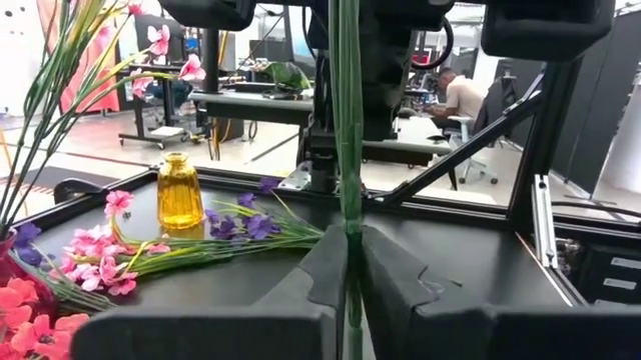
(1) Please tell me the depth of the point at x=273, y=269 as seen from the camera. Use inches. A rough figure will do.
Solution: 16in.
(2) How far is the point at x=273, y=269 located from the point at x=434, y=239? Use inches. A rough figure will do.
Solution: 10in.
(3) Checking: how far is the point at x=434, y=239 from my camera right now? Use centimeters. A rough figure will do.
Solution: 51cm.
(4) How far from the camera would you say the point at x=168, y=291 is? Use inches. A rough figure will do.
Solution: 14in.
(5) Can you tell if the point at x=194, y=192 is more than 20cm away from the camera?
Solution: Yes.
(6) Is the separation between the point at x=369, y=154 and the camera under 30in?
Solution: No.
